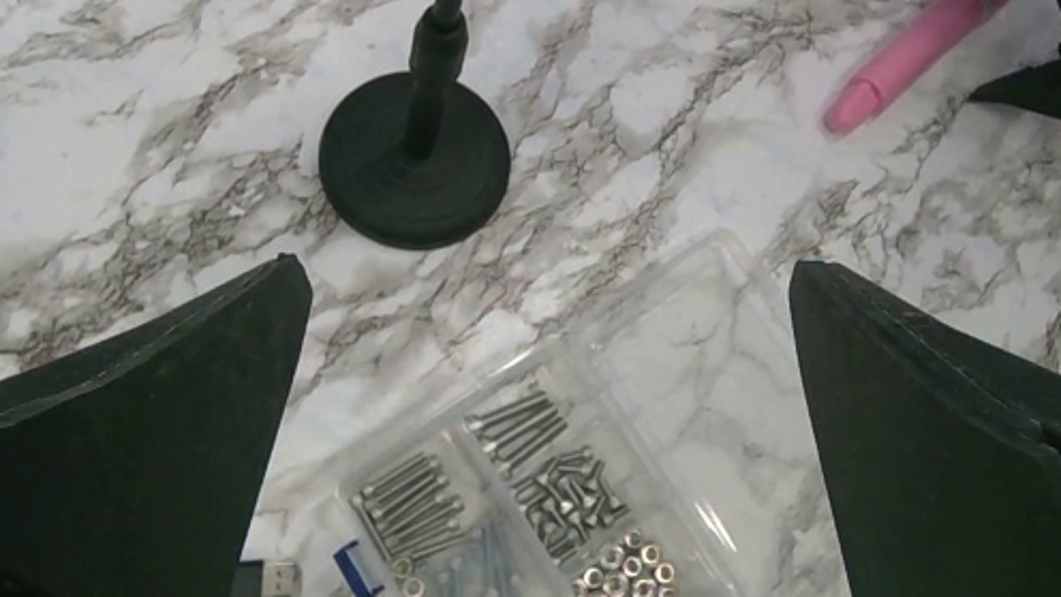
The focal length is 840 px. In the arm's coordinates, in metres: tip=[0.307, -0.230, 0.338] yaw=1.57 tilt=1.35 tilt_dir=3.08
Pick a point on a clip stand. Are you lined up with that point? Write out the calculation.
Clip stand: at (416, 159)
Going straight down, the gripper lands at: (414, 489)
Gap right in the image ~ -0.016 m
Gap up in the image ~ 0.175 m
Image right, in the arm's axes = (cos(yaw), sin(yaw)) = (cos(1.57), sin(1.57)) = (0.001, 1.000)
Image up, in the arm's axes = (-sin(yaw), cos(yaw)) = (-1.000, 0.001)
Move = gap right * image right + gap up * image up = -0.016 * (0.001, 1.000) + 0.175 * (-1.000, 0.001) = (-0.175, -0.016) m
Goal = tip + move = (0.307, -0.230) + (-0.175, -0.016) = (0.132, -0.246) m
Length of the move = sqrt((-0.175)**2 + (-0.016)**2) = 0.176 m
Lined up (within 0.02 m)? 0.176 >= 0.02, so no
